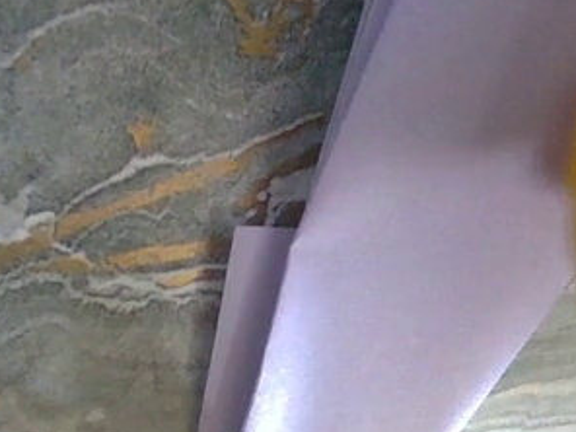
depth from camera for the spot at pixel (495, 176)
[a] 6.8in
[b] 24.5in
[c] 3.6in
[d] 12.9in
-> c
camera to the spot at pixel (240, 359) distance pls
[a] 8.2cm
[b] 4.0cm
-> a
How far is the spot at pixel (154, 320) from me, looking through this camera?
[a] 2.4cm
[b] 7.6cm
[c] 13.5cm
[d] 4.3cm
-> b
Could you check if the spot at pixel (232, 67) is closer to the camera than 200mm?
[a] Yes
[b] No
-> a
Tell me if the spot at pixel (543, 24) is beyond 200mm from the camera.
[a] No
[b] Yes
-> a
